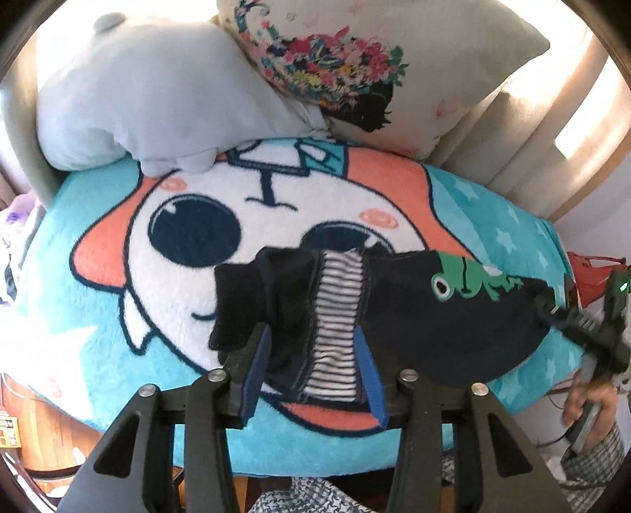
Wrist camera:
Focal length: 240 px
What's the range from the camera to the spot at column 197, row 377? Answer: 6.6 inches.
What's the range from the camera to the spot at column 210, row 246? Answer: 8.7 inches.
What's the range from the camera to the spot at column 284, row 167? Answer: 11.0 inches.
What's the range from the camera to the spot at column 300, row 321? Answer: 7.3 inches.
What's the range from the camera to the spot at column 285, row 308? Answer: 7.1 inches.
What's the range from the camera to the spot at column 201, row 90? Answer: 7.3 inches.
